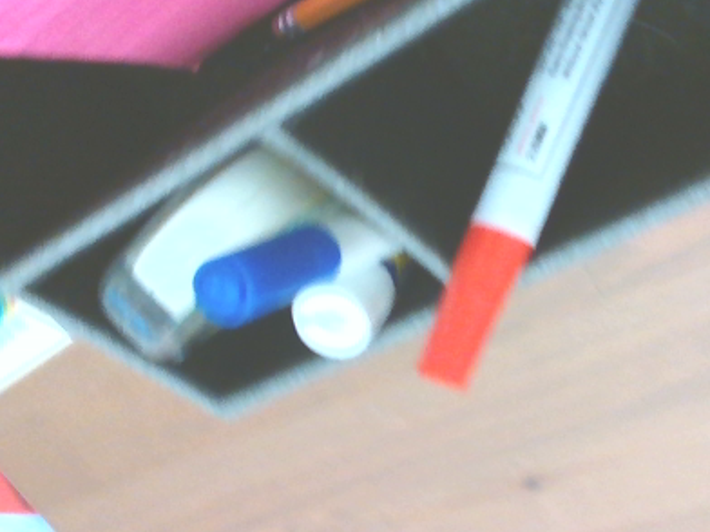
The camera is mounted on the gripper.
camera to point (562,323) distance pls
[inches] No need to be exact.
about 12 inches
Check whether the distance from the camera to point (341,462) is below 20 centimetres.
no
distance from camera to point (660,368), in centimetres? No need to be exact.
about 31 centimetres
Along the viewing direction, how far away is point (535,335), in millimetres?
about 317 millimetres
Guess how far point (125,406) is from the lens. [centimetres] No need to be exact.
about 38 centimetres
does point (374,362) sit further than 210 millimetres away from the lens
yes
